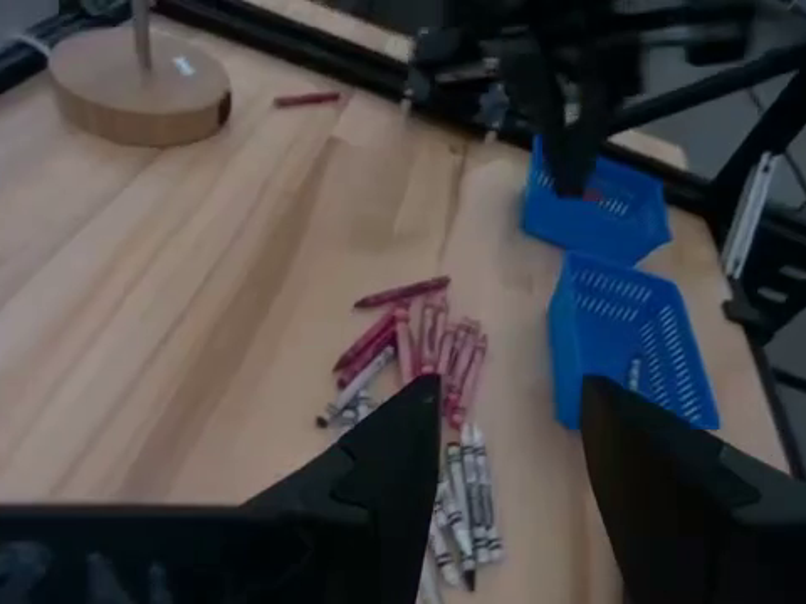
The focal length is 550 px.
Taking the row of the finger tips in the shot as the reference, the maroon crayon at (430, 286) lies above it.
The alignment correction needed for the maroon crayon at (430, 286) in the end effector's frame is 0.040 m to the left and 0.085 m down.
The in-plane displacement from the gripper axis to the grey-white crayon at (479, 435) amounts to 0.001 m to the left and 0.156 m down.
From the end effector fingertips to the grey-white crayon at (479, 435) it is 0.275 m.
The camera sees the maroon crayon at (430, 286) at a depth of 0.459 m.
